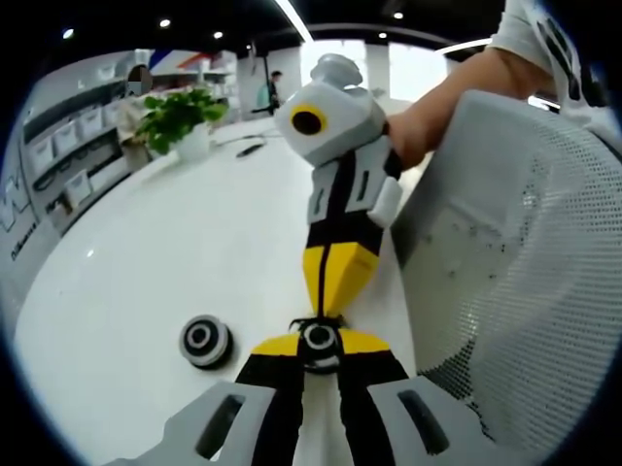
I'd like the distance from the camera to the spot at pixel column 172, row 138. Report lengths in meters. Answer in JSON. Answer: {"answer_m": 0.522}
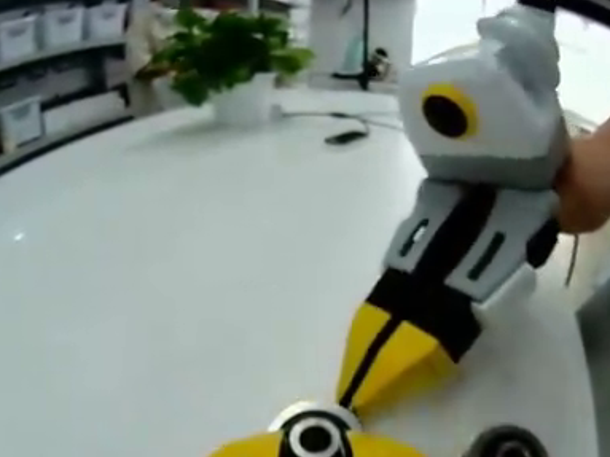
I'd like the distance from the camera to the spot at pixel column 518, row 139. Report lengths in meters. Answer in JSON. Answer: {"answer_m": 0.117}
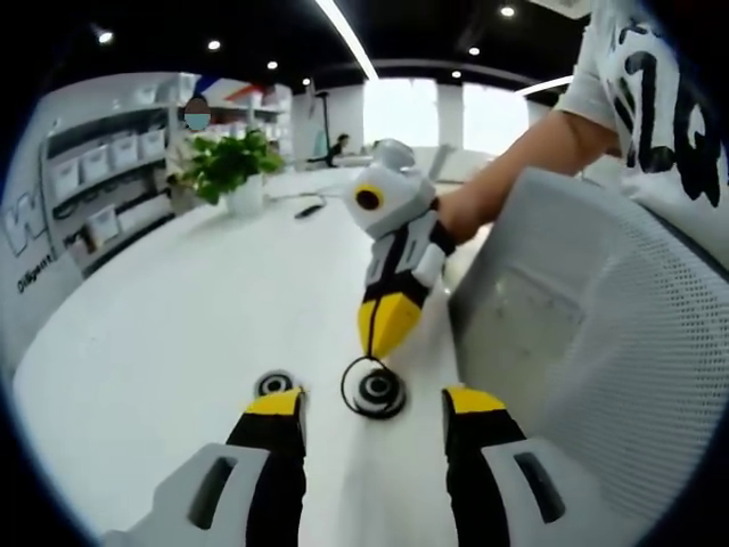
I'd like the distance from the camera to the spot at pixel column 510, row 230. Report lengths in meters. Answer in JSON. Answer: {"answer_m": 0.234}
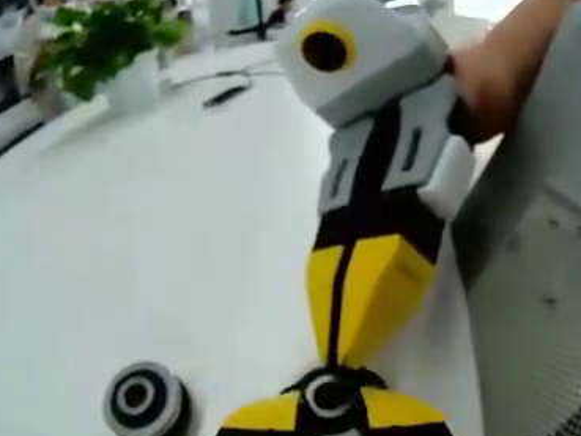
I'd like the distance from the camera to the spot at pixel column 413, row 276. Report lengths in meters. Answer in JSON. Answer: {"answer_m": 0.115}
